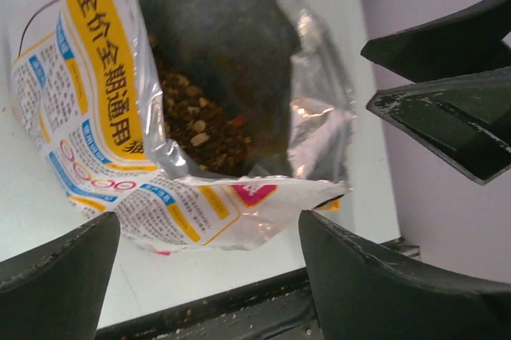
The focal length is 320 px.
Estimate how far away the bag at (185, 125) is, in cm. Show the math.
Physical span ≈ 27.5 cm
Opposite edges: (22, 125), (353, 125)
Span in the image = 353 - 22 = 331 px
Depth = focal length * physical span / span in the image = 320 * 27.5 / 331 = 26.6 cm
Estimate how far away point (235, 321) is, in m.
0.488
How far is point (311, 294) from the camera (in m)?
0.581
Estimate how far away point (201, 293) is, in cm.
46.8
